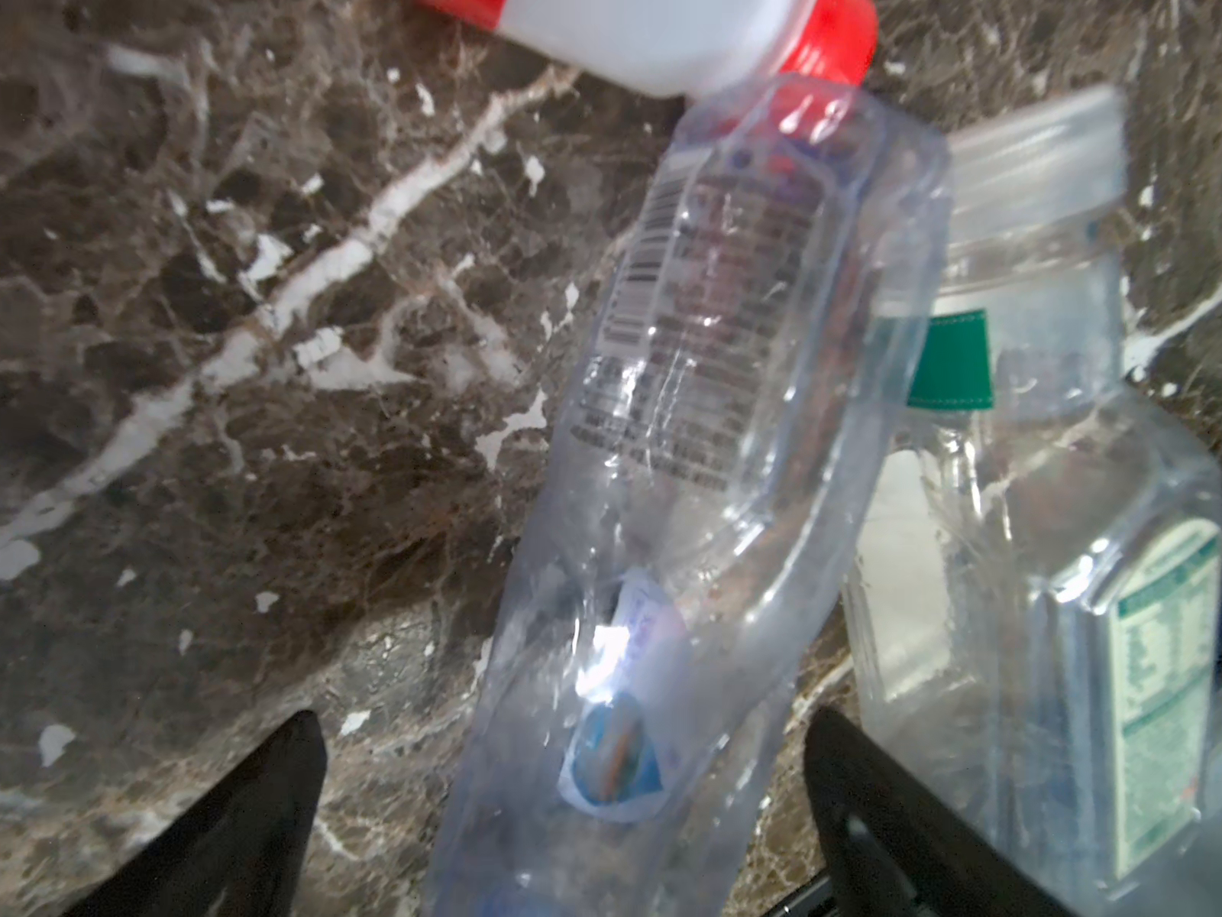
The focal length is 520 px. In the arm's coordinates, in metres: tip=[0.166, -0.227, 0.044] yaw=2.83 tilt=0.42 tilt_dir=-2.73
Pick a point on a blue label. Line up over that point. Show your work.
Blue label: at (620, 754)
Going straight down, the gripper lands at: (521, 642)
Offset right in the image: about 0.003 m
Offset up in the image: about 0.010 m (measured parallel to the ground, though from here the point appears below the landing spot)
Image right, in the arm's axes = (cos(yaw), sin(yaw)) = (cos(2.83), sin(2.83)) = (-0.952, 0.307)
Image up, in the arm's axes = (-sin(yaw), cos(yaw)) = (-0.307, -0.952)
Move = offset right * image right + offset up * image up = 0.003 * (-0.952, 0.307) + 0.010 * (-0.307, -0.952) = (-0.006, -0.009) m
Goal = tip + move = (0.166, -0.227) + (-0.006, -0.009) = (0.160, -0.236) m
Distance to move = sqrt((-0.006)^2 + (-0.009)^2) = 0.011 m
Lined up before the move (within 0.02 m)? 0.011 < 0.02, so yes
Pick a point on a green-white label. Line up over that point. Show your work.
Green-white label: at (1165, 696)
Going straight down, the gripper lands at: (521, 642)
Offset right in the image: about 0.114 m
Offset up in the image: about 0.002 m
Image right, in the arm's axes = (cos(yaw), sin(yaw)) = (cos(2.83), sin(2.83)) = (-0.952, 0.307)
Image up, in the arm's axes = (-sin(yaw), cos(yaw)) = (-0.307, -0.952)
Move = offset right * image right + offset up * image up = 0.114 * (-0.952, 0.307) + 0.002 * (-0.307, -0.952) = (-0.109, 0.033) m
Goal = tip + move = (0.166, -0.227) + (-0.109, 0.033) = (0.057, -0.194) m
Distance to move = sqrt((-0.109)^2 + 0.033^2) = 0.114 m
Lined up before the move (within 0.02 m)? 0.114 >= 0.02, so no
